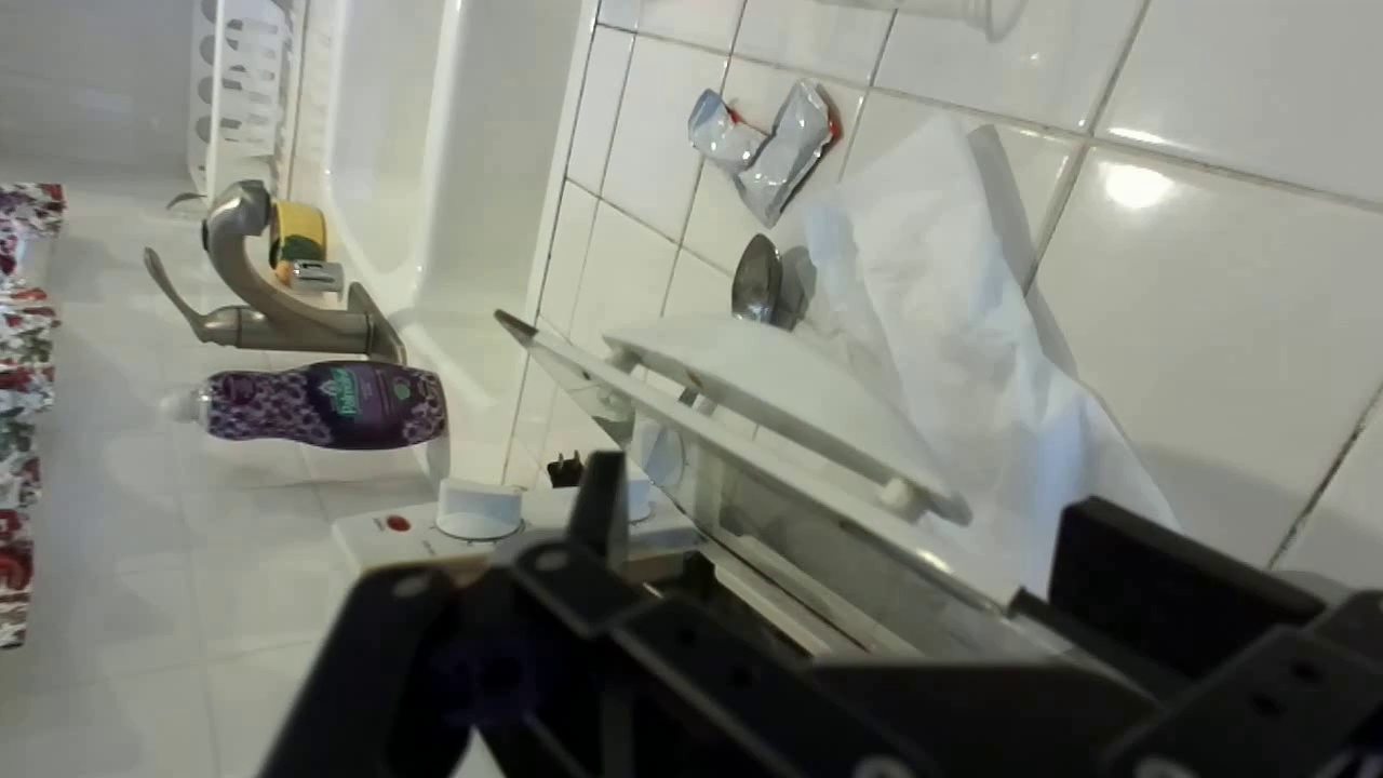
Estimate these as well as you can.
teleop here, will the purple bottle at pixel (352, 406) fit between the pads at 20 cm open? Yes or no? Yes
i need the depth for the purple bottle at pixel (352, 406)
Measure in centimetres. Roughly 76.7 cm
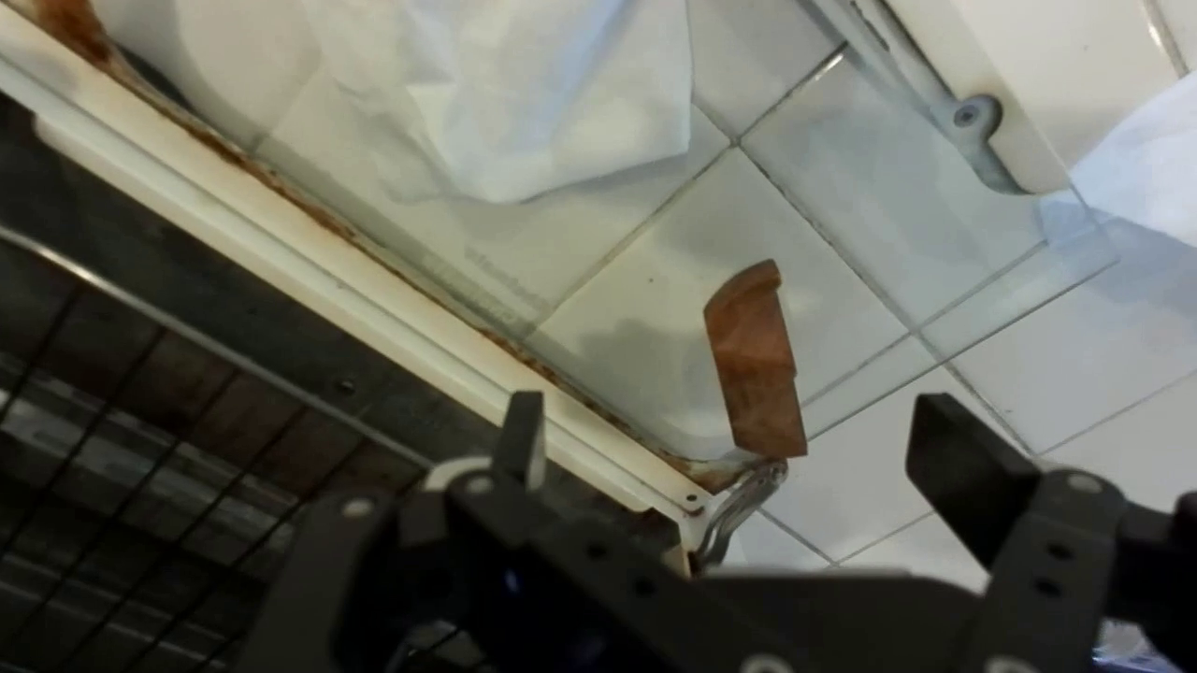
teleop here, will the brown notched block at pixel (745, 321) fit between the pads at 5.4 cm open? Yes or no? Yes
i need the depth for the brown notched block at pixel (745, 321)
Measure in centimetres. Roughly 20.5 cm
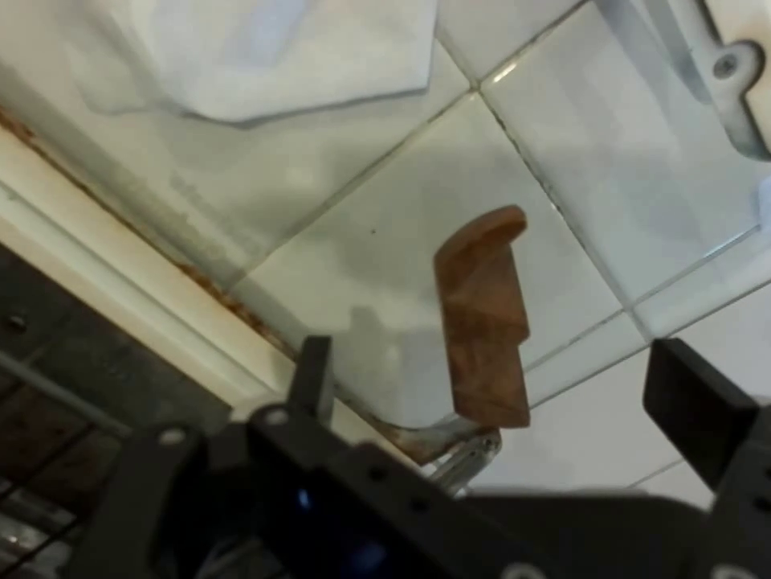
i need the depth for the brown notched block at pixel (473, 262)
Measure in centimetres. Roughly 15.8 cm
